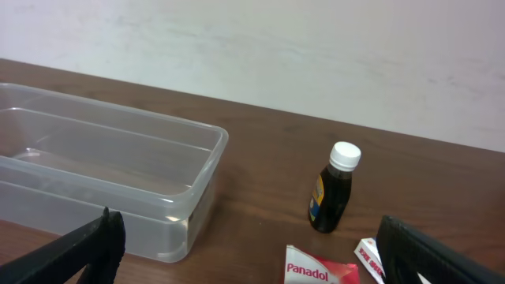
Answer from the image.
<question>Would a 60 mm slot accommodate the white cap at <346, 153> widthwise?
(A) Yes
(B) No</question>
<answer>(A)</answer>
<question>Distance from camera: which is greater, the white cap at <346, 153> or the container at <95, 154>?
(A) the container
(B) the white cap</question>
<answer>(A)</answer>
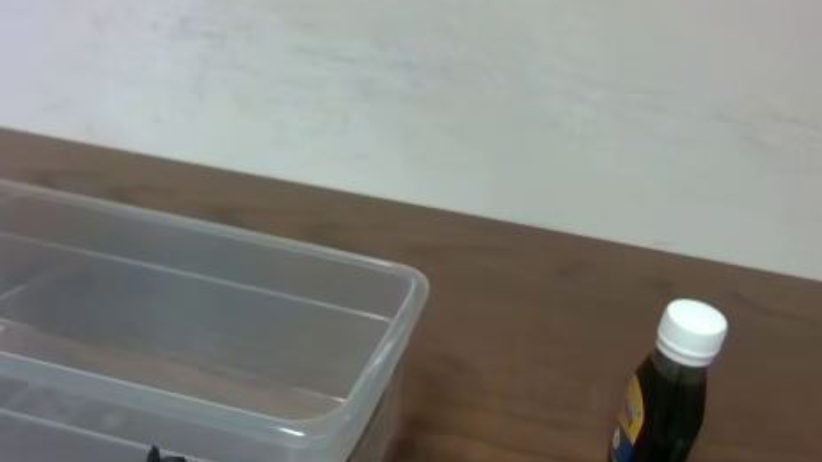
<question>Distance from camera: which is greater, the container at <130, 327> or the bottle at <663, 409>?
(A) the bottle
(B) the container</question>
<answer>(B)</answer>
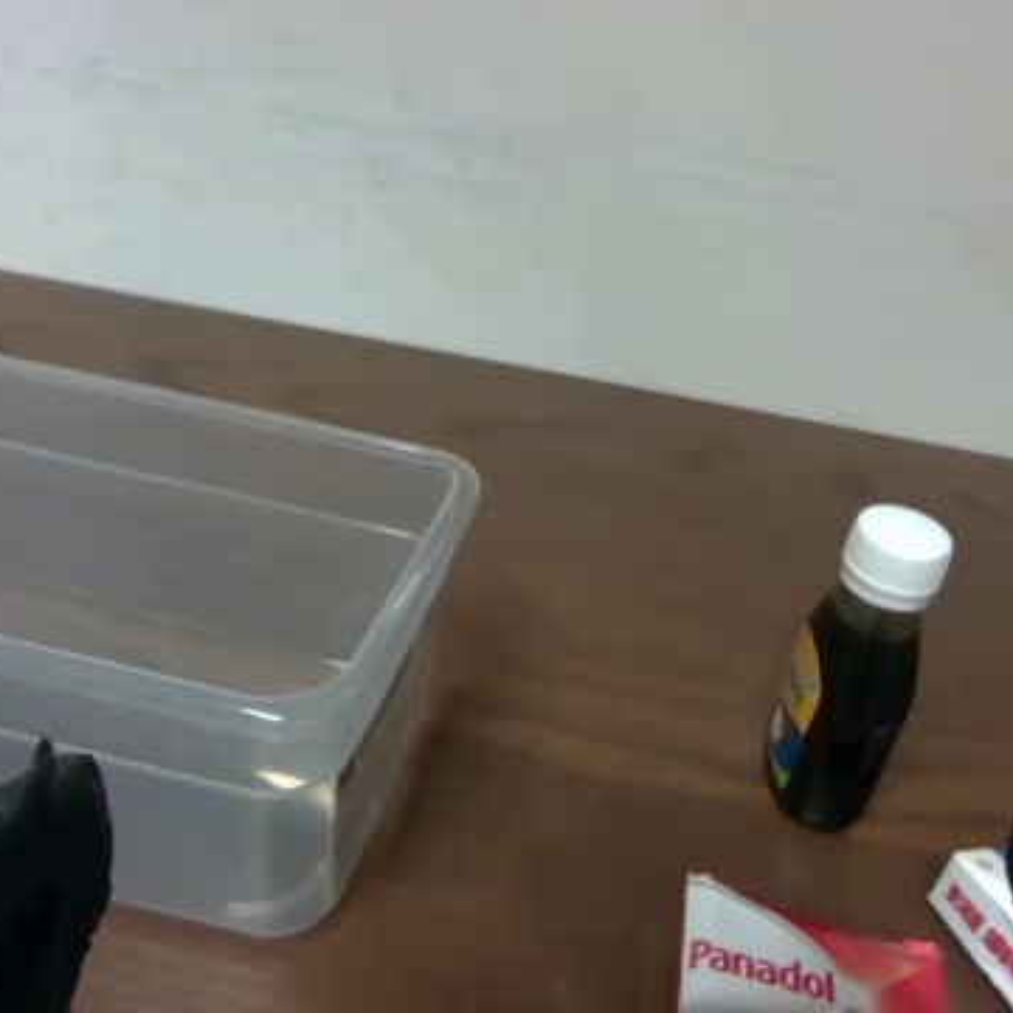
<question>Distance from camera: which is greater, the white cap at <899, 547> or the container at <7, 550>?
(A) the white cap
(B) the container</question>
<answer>(B)</answer>
